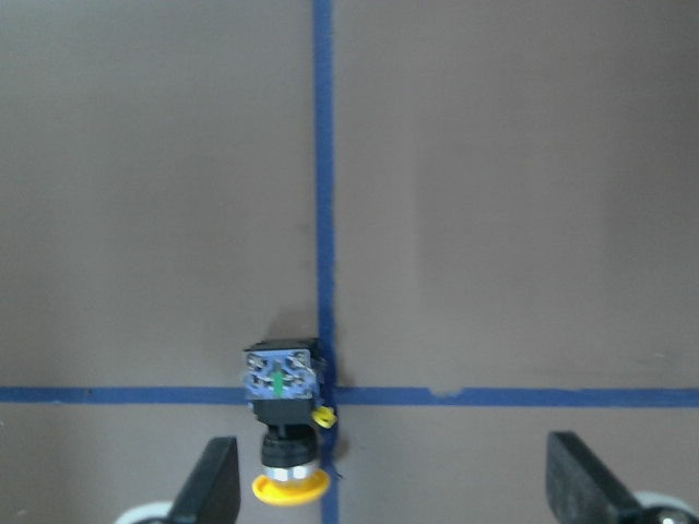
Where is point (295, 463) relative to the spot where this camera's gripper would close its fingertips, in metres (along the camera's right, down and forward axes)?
(-0.039, 0.038, 0.083)

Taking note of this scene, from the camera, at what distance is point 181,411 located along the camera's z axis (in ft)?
0.923

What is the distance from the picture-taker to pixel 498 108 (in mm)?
247

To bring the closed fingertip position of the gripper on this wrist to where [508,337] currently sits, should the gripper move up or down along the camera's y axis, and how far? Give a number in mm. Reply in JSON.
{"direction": "up", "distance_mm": 20}

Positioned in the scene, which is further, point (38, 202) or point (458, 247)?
point (38, 202)

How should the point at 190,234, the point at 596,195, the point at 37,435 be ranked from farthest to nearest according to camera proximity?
the point at 37,435
the point at 190,234
the point at 596,195

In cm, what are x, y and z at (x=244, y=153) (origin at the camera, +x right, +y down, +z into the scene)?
(-5.6, -5.8, 26.5)

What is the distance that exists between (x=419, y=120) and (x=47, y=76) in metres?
0.204

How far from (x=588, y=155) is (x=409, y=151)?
86mm

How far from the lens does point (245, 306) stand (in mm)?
272

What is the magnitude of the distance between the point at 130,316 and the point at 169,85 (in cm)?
12.7

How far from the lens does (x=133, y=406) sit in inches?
11.21

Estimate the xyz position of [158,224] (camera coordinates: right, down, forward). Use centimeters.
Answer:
(-10.4, -2.1, 27.4)

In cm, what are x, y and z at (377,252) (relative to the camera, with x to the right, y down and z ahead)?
(1.4, -0.6, 26.1)

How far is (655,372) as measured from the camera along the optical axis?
24.8 cm

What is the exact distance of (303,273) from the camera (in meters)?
0.266

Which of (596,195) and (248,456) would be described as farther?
(248,456)

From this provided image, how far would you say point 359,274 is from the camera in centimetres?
26.3

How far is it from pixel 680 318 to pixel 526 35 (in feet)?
0.510

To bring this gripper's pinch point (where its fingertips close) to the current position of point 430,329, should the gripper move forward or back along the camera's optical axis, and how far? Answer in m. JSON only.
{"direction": "forward", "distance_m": 0.100}

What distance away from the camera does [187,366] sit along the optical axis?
0.279m

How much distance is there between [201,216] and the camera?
27.1 cm

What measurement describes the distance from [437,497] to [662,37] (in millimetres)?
252

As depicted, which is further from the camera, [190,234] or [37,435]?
[37,435]

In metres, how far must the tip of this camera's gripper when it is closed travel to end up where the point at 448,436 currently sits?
0.115

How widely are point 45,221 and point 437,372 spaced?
231 millimetres

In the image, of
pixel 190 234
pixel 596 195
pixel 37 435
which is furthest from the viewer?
pixel 37 435
